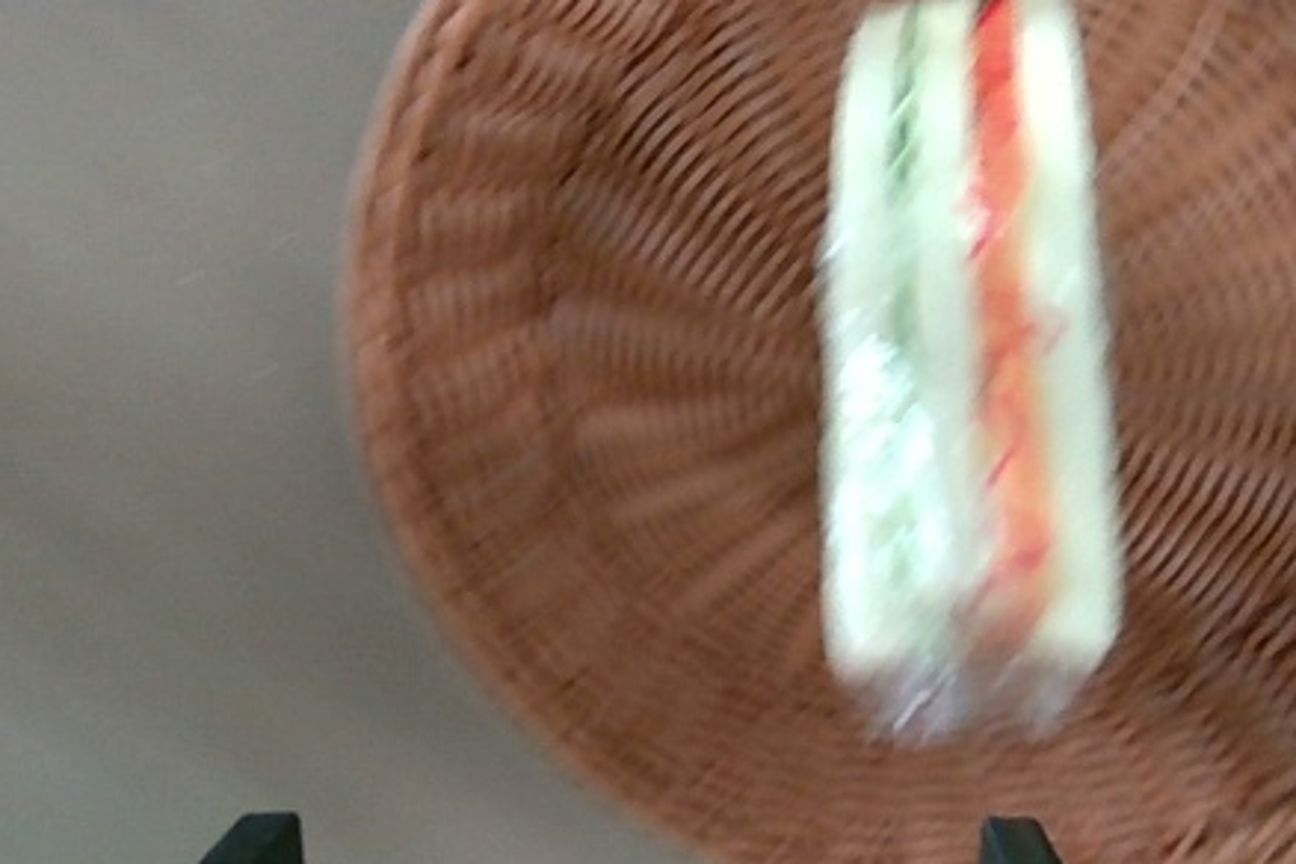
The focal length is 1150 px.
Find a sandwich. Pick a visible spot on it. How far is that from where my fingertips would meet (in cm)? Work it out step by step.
Where the fingertips would meet: at (650, 833), depth: about 16.3 cm
Sandwich: at (972, 347), depth: about 21.6 cm
Forward = object depth - fingertip depth = 21.6 - 16.3 = 5.3 cm
Right of the fingertips: about 5.7 cm
Down from the fingertips: about -7.5 cm
Total distance = sqrt(forward^2 + right^2 + down^2) = sqrt(5.3^2 + 5.7^2 + (-7.5)^2) = 10.8 cm
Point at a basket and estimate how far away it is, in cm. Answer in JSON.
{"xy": [584, 332], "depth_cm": 32.2}
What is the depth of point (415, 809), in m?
0.414
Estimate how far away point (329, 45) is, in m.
0.323
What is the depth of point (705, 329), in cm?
31.5
